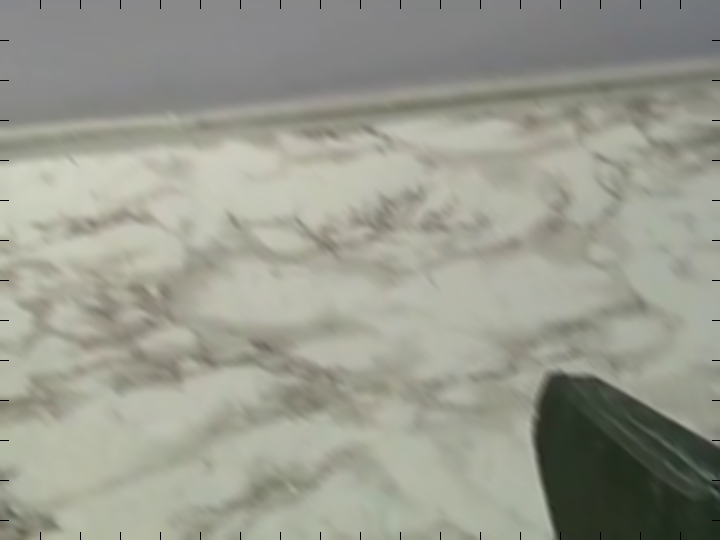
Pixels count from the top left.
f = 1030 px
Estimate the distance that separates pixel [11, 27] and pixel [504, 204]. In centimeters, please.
40.5 centimetres

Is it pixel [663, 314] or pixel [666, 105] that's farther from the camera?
pixel [666, 105]

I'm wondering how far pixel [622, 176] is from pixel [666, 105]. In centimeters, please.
7.6 centimetres

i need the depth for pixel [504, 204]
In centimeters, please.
75.3 centimetres

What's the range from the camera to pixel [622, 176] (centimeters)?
75.3 centimetres

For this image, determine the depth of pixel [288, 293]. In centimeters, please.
73.1 centimetres

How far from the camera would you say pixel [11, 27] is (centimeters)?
78.7 centimetres

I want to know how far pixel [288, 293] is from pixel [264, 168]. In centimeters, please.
12.5 centimetres

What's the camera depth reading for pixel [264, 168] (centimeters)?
80.7 centimetres

